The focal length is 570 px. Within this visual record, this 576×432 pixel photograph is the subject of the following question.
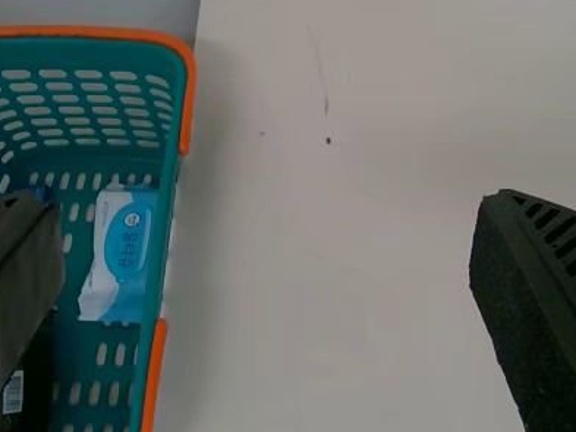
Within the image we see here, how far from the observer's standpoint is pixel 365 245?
0.463 m

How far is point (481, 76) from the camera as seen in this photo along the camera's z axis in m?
0.519

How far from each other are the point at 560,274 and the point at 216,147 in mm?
429

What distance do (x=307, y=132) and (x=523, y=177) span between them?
0.191 meters

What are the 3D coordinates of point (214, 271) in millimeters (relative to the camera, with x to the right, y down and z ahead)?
(-57, 43, 458)

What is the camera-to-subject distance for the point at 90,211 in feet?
2.079

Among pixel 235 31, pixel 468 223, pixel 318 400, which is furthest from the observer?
pixel 235 31

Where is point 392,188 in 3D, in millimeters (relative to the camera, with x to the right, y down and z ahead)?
(88, -24, 480)

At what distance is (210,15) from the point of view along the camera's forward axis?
55.2 cm

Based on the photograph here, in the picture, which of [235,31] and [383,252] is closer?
[383,252]

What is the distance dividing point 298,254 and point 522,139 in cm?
22.3

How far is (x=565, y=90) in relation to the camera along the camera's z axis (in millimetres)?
511

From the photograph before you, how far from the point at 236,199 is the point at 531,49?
0.317 meters

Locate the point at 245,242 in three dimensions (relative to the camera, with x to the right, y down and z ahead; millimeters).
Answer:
(-34, 20, 467)

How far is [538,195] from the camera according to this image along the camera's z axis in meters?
0.475

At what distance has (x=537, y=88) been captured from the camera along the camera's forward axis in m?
0.513

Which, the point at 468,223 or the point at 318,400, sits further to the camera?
the point at 468,223

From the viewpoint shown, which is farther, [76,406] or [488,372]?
[76,406]

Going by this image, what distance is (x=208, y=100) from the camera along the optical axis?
0.517 meters

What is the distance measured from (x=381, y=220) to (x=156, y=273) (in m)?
0.186

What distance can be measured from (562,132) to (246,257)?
29.8 cm

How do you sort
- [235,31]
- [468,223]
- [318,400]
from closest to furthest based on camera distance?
[318,400], [468,223], [235,31]

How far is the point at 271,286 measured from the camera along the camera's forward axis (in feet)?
1.486
